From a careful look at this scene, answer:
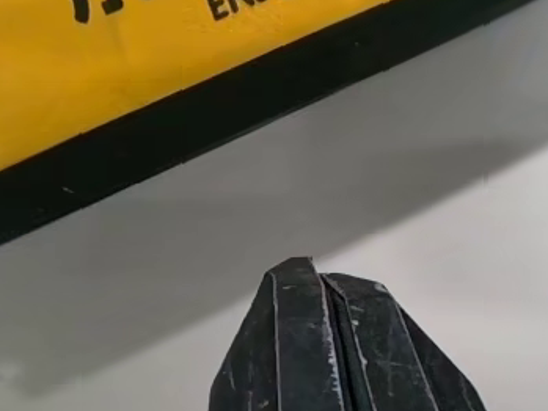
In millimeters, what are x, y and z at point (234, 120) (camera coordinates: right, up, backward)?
(-9, 20, -148)

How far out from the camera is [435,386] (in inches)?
2.59

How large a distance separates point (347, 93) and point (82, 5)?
2.89 inches

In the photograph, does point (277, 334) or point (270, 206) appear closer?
point (277, 334)

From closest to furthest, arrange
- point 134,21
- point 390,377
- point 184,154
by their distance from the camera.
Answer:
point 390,377 → point 134,21 → point 184,154

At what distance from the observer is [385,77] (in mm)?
159

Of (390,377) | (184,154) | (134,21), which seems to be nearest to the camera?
(390,377)

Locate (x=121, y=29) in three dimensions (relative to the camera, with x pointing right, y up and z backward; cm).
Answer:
(-2.6, 3.0, -10.7)

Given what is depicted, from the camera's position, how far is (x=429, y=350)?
71mm

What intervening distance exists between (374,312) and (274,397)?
0.060 ft

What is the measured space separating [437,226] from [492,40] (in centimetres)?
5.9

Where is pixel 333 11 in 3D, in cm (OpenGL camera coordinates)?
(1.2, 3.8, -12.4)

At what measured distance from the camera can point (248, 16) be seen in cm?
11.7

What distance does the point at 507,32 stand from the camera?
0.538 feet

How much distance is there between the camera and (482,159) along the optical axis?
0.143m

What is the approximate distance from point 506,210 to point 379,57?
0.161 ft

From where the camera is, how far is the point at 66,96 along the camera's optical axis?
10.9 centimetres

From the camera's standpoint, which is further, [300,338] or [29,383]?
[29,383]

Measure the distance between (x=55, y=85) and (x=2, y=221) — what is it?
4.4 centimetres

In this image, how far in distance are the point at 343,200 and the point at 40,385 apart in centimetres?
7.4

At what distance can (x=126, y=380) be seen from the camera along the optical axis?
0.118 metres

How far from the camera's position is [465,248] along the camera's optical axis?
131 mm

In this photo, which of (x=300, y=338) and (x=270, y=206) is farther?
(x=270, y=206)
